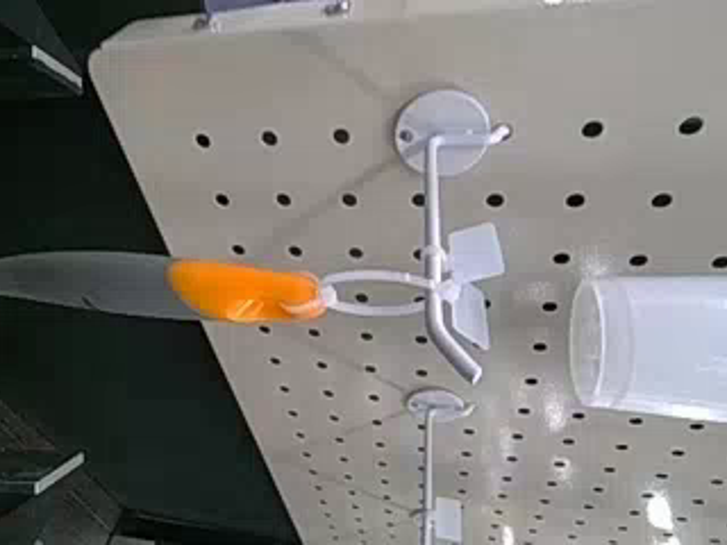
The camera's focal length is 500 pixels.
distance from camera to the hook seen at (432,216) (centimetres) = 14.3
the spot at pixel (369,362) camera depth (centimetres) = 28.0
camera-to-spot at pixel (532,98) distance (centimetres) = 16.9
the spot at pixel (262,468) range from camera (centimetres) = 45.0
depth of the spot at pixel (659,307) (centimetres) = 10.4
